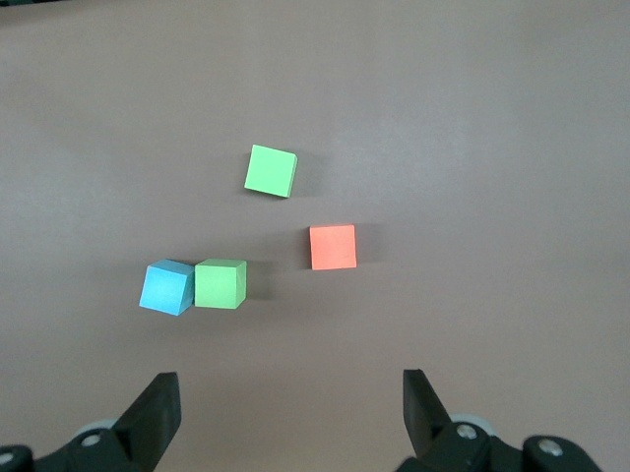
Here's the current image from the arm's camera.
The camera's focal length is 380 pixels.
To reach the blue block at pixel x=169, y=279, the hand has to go left.
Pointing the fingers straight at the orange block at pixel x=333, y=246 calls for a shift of 3.6cm right and 0.5cm up.
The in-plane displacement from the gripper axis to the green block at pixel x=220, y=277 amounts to 12.2cm left and 4.0cm down.
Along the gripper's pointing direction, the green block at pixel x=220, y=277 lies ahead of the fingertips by 37.0cm.
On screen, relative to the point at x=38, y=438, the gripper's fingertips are higher.
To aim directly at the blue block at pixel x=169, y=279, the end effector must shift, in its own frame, down.
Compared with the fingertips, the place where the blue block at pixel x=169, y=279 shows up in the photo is higher.
